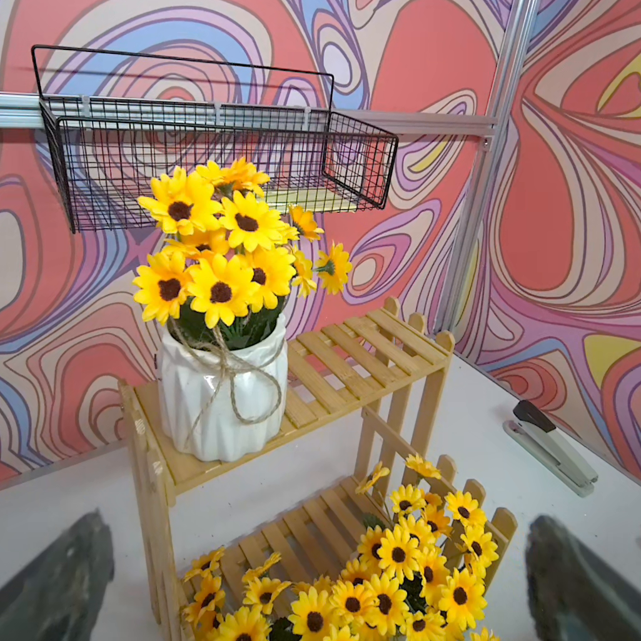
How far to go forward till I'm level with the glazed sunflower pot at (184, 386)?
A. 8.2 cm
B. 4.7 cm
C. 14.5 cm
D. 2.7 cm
C. 14.5 cm
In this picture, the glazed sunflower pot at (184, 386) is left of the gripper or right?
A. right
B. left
B. left
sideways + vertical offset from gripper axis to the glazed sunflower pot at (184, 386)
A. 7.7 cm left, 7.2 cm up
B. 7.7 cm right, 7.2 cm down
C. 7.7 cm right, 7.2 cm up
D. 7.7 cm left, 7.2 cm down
D. 7.7 cm left, 7.2 cm down
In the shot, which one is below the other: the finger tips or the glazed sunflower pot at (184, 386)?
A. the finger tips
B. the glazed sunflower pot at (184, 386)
A. the finger tips
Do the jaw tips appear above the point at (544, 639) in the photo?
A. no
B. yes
B. yes
